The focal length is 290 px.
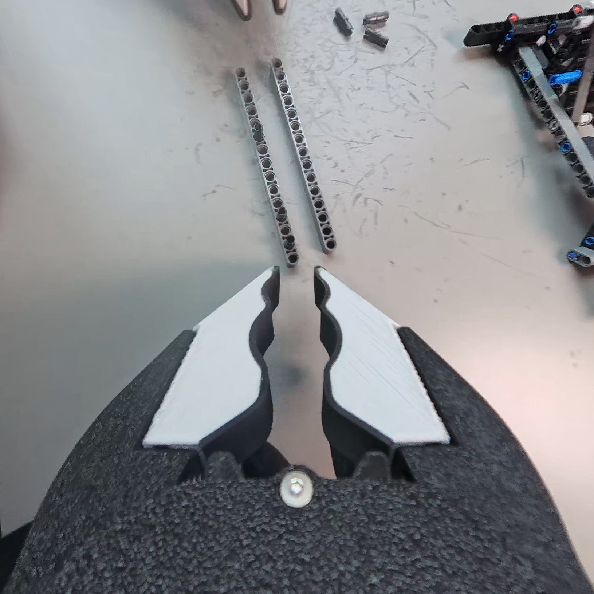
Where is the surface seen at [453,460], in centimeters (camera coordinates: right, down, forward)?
(3.2, 3.4, 5.9)

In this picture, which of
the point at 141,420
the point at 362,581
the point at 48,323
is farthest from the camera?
the point at 48,323

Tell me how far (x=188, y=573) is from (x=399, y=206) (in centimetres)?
18.5

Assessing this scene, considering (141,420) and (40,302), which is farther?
(40,302)

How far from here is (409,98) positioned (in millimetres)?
189

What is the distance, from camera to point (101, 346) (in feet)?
0.497

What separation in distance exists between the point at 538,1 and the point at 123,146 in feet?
0.986

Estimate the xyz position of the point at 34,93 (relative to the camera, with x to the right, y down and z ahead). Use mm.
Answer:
(-144, -112, 164)

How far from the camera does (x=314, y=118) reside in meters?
0.181

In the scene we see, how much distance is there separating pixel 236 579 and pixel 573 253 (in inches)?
9.42

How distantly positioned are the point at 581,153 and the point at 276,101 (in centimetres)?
18.5

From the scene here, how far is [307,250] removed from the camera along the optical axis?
0.557 feet

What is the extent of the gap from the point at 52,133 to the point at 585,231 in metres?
0.326

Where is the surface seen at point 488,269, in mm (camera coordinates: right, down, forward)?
(119, -17, 180)

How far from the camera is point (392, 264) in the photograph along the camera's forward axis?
0.174 m

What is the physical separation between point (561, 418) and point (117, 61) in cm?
33.3

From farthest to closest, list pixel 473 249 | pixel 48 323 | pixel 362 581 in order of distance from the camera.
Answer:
1. pixel 473 249
2. pixel 48 323
3. pixel 362 581

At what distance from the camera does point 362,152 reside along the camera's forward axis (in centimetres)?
18.1

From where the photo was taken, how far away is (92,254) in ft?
0.515

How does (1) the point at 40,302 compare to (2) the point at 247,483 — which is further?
(1) the point at 40,302

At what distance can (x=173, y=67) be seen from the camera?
175 mm

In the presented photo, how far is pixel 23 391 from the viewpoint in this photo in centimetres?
14.5

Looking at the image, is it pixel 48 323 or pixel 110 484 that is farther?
pixel 48 323
